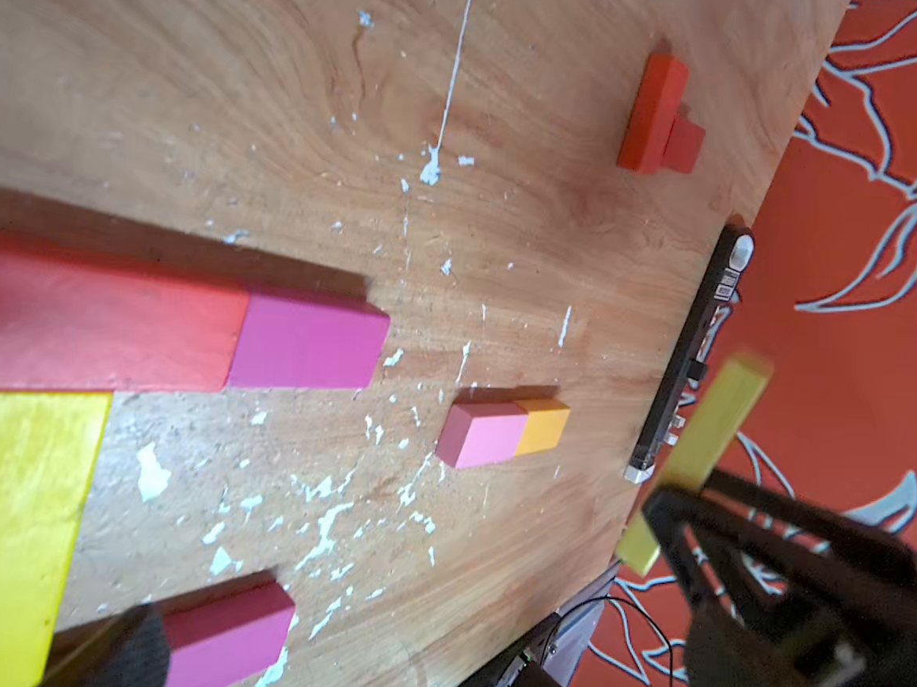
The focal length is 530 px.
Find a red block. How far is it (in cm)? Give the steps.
Location: (74, 320)
Edges: (89, 390), (115, 256)
Size in the image = √((115 - 89)² + (390 - 256)²) = 136 px
Physical size ≈ 3.1 cm
Distance = focal length × physical size / size in the image = 530 × 3.1 / 136 = 12.1 cm
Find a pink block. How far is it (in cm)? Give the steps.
Location: (485, 429)
Edges: (480, 403), (481, 463)
Size in the image = √((481 - 480)² + (463 - 403)²) = 60 px
Physical size ≈ 3.4 cm
Distance = focal length × physical size / size in the image = 530 × 3.4 / 60 = 30.0 cm
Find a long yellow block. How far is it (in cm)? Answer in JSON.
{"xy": [20, 442], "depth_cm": 12.3}
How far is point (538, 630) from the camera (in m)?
0.545
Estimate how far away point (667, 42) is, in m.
0.306
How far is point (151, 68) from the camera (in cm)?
12.8
